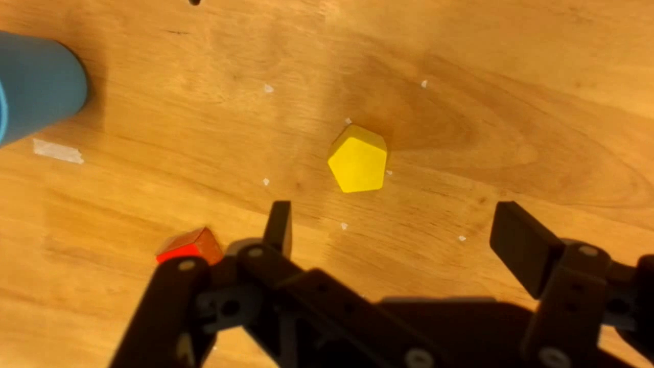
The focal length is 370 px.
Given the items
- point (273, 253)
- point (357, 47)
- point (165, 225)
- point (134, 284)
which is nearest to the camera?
point (273, 253)

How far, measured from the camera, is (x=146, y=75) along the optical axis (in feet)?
0.89

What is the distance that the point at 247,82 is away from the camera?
267 millimetres

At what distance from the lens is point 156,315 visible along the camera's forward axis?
0.284ft

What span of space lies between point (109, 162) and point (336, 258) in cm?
19.8

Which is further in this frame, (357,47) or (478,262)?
(478,262)

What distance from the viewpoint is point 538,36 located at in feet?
0.79

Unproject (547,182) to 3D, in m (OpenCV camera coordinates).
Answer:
(0.159, -0.002, 0.273)

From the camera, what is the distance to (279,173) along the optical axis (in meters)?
0.29

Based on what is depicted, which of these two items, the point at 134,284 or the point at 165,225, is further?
the point at 134,284

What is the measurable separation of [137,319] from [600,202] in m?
0.31

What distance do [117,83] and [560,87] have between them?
311 millimetres

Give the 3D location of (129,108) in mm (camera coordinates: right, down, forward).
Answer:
(-149, -58, 282)

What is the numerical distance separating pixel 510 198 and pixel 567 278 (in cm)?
20.0

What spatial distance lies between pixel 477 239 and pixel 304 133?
15.8 centimetres

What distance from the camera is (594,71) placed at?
24.5 cm

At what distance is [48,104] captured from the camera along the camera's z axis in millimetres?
237

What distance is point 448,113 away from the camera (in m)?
0.26

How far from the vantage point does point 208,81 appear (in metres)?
0.27

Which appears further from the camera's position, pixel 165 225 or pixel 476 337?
pixel 165 225

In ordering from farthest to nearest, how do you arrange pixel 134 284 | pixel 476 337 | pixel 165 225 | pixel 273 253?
pixel 134 284 → pixel 165 225 → pixel 273 253 → pixel 476 337

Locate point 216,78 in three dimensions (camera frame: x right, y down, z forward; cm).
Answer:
(-8.0, -7.6, 26.8)

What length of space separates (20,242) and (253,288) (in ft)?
1.11
